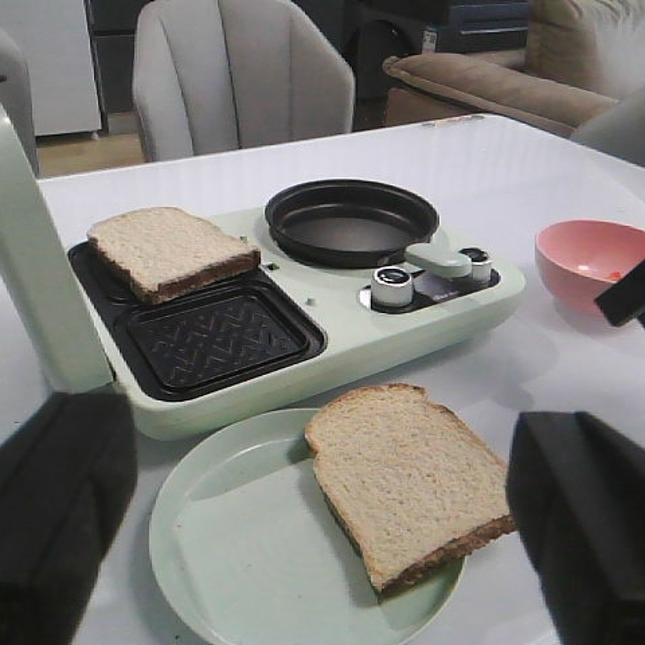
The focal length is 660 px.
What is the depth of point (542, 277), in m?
0.624
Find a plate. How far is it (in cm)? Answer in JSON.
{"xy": [253, 561], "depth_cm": 38.1}
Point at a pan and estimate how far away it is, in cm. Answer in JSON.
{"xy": [331, 222], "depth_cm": 66.0}
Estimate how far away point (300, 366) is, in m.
0.448
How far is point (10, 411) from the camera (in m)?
0.483
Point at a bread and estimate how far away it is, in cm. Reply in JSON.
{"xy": [411, 484], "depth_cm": 40.1}
